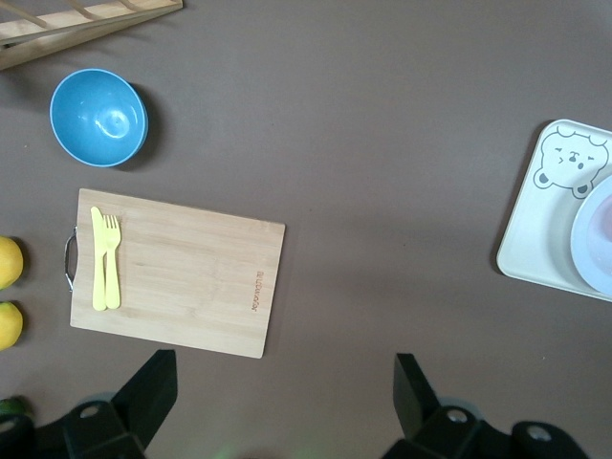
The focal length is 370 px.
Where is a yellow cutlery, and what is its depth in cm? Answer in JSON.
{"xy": [98, 258], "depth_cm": 59.6}
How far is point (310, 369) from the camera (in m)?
0.661
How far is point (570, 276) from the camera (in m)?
0.636
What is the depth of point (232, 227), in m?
0.598
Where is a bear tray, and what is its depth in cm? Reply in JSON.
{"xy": [535, 239], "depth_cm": 62.3}
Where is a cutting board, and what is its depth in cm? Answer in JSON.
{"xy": [176, 272], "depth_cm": 61.0}
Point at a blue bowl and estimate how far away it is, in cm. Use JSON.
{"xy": [98, 117], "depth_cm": 55.6}
